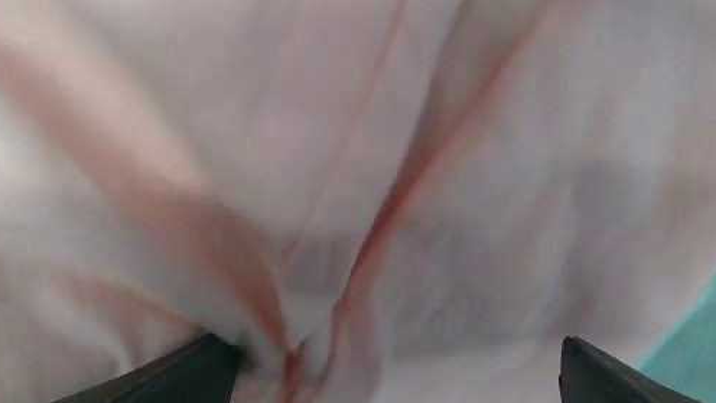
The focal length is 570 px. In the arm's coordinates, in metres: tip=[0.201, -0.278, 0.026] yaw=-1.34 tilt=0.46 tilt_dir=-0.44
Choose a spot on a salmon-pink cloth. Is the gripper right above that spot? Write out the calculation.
Salmon-pink cloth: at (396, 159)
Spot straight below the gripper: (381, 313)
Gap right in the picture ≈ 0.007 m
Gap up in the picture ≈ 0.043 m
Picture right, in the arm's axes = (cos(yaw), sin(yaw)) = (cos(-1.34), sin(-1.34)) = (0.229, -0.973)
Picture up, in the arm's axes = (-sin(yaw), cos(yaw)) = (0.973, 0.229)
Move = gap right · picture right + gap up · picture up = 0.007 · (0.229, -0.973) + 0.043 · (0.973, 0.229) = (0.043, 0.003) m
Goal = tip + move = (0.201, -0.278) + (0.043, 0.003) = (0.244, -0.275) m
Distance to move = √(0.043² + 0.003²) = 0.043 m
Lined up (within 0.02 m)? 0.043 ≥ 0.02, so no
